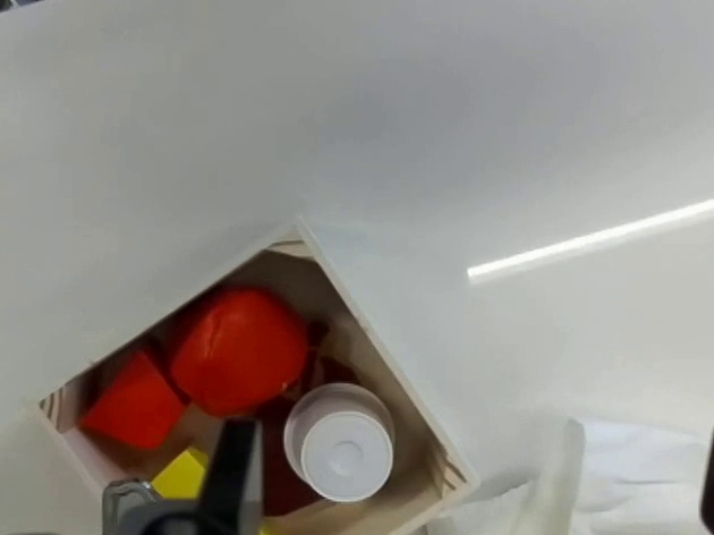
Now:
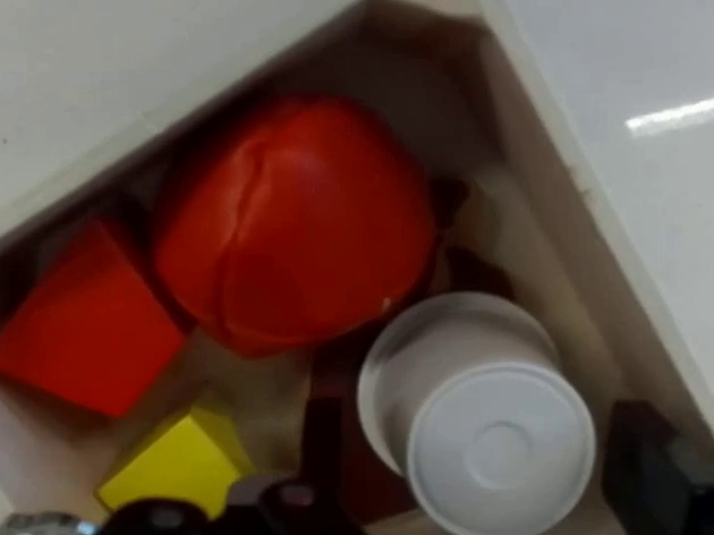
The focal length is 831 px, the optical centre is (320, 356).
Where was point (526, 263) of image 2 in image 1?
[366, 362]
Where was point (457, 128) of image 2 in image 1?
[323, 295]
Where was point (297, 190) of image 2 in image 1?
[236, 334]
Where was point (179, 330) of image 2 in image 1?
[181, 403]
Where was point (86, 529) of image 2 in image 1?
[144, 488]
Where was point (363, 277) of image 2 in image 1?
[270, 373]
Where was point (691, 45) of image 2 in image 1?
[442, 249]
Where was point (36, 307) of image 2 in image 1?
[111, 395]
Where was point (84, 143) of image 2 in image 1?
[126, 310]
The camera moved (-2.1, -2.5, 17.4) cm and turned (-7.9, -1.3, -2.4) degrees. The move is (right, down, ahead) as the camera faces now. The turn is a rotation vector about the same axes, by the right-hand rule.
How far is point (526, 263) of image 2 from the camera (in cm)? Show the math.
Same point in image 1: (366, 362)
Lens distortion: small
Corrected for the turn = (366, 362) rotated by (7.9, 1.3, 2.4) degrees = (388, 249)
Parallax in x = 388 - 526 = -138 px
Pixels from centre = 388 - 320 = 68 px
Depth = (focal length * move right - pixels from centre * move ahead) / parallax = (831 * (-2.1) - 68 * 17.4) / (-138) = (-1745.1 - 1183.2) / (-138) = -2928.3 / (-138) = 21.2 cm
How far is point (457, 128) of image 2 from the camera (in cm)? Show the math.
Same point in image 1: (323, 295)
Lens distortion: small
Corrected for the turn = (323, 295) rotated by (7.9, 1.3, 2.4) degrees = (347, 178)
Parallax in x = 347 - 457 = -110 px
Pixels from centre = 347 - 320 = 27 px
Depth = (focal length * move right - pixels from centre * move ahead) / parallax = (831 * (-2.1) - 27 * 17.4) / (-110) = (-1745.1 - 469.8) / (-110) = -2214.9 / (-110) = 20.1 cm
